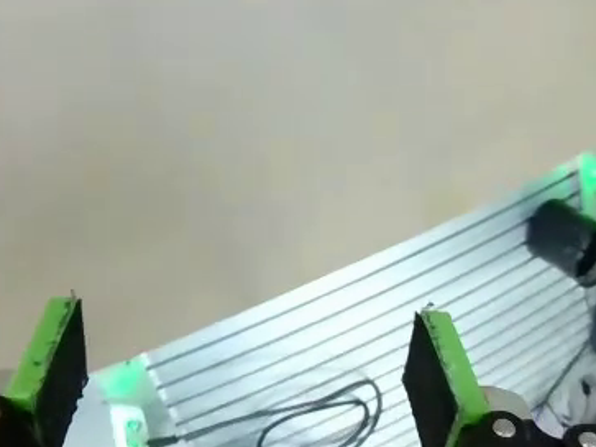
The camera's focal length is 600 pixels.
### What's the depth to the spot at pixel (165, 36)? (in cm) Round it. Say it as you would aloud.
Thirty-eight centimetres

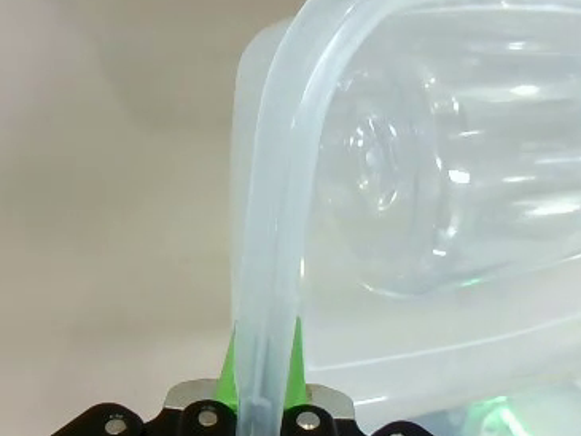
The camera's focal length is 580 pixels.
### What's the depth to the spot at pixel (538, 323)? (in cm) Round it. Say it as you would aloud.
Forty-seven centimetres

